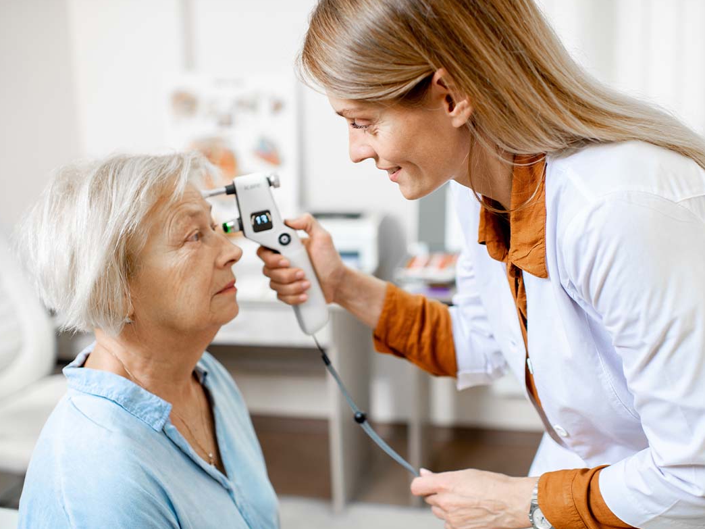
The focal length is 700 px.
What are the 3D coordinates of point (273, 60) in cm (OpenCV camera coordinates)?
(-31, -78, 270)

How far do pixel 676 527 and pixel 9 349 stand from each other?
74.2 inches

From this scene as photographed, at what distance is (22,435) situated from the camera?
6.06 feet

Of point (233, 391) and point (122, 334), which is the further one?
point (233, 391)

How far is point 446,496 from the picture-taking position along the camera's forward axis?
3.42ft

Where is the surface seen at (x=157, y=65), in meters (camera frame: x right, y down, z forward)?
(-0.78, -0.79, 2.78)

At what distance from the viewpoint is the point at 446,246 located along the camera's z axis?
102 inches

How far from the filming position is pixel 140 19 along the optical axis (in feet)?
9.00

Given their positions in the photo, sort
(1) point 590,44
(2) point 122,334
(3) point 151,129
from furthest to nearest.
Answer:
1. (3) point 151,129
2. (1) point 590,44
3. (2) point 122,334

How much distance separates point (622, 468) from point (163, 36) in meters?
2.42

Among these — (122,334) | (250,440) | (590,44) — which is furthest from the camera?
(590,44)

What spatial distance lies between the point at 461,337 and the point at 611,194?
58 centimetres

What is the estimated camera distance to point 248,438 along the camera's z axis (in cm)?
136

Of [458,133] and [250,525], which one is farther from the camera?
[250,525]

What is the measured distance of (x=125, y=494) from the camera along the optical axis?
37.2 inches

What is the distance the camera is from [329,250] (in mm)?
1333

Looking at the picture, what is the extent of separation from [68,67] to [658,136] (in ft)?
8.73

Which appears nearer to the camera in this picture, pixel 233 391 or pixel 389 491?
pixel 233 391

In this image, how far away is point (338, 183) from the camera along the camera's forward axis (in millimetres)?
2756

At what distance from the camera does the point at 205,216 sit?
3.82 ft

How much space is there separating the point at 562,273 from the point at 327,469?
77.3 inches

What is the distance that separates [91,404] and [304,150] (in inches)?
73.6

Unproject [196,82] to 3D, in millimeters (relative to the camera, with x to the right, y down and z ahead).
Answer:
(-606, -710, 2728)
